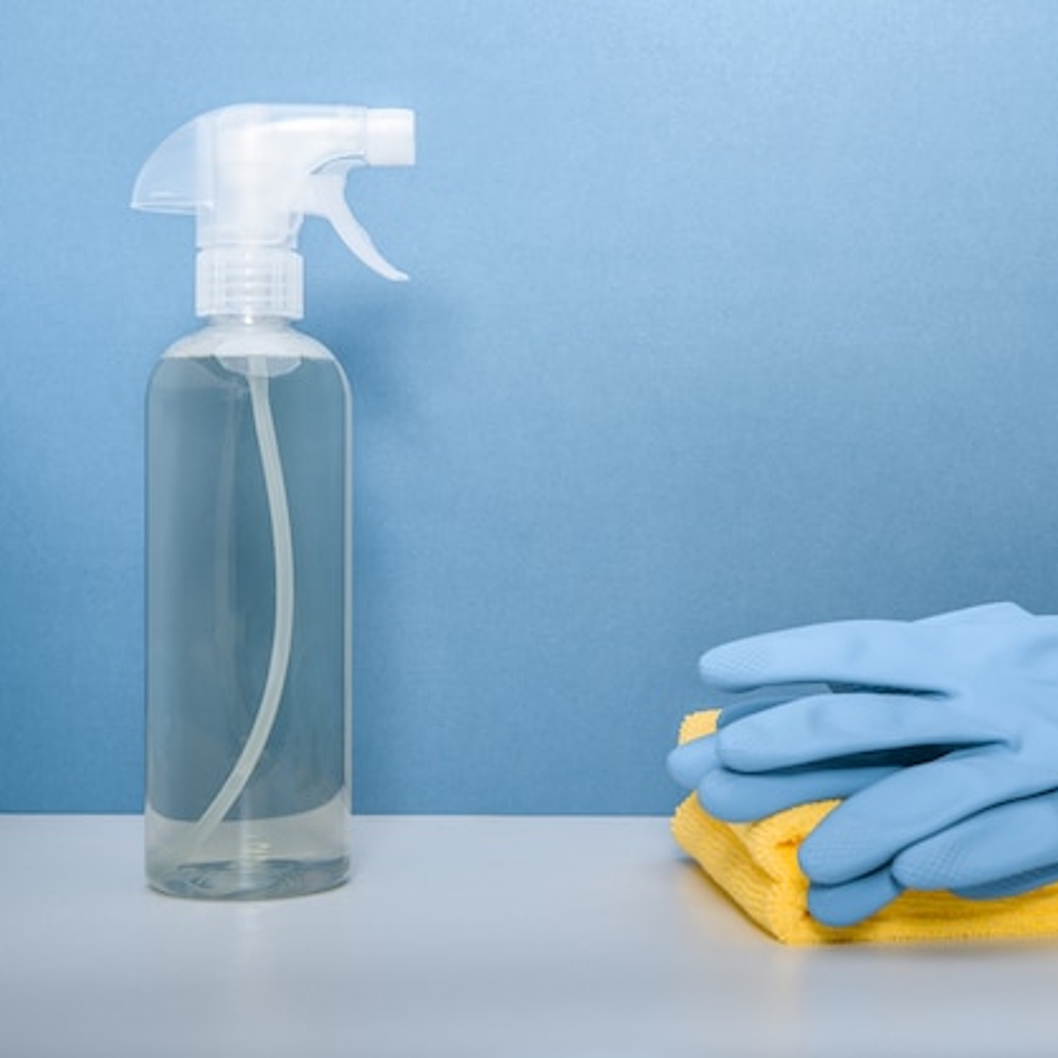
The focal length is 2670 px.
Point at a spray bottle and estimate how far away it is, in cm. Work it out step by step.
Position in the image: (254, 515)
Edges: (239, 894), (261, 105)
Span in pixels = sqrt((261 - 239)^2 + (894 - 105)^2) = 789 px
True span ≈ 25.5 cm
Depth = focal length * true span / span in pixels = 2670 * 25.5 / 789 = 86.3 cm
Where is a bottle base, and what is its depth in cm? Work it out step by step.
Position in the image: (251, 879)
Edges: (148, 882), (348, 874)
Span in pixels = sqrt((348 - 148)^2 + (882 - 874)^2) = 200 px
True span ≈ 6.4 cm
Depth = focal length * true span / span in pixels = 2670 * 6.4 / 200 = 85.4 cm
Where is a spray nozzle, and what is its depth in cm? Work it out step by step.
Position in the image: (269, 193)
Edges: (198, 231), (413, 117)
Span in pixels = sqrt((413 - 198)^2 + (231 - 117)^2) = 243 px
True span ≈ 7.9 cm
Depth = focal length * true span / span in pixels = 2670 * 7.9 / 243 = 86.8 cm
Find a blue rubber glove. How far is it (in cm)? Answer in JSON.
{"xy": [985, 753], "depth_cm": 81.0}
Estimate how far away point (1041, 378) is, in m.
1.003
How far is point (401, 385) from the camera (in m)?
0.983
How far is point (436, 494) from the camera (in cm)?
98.6
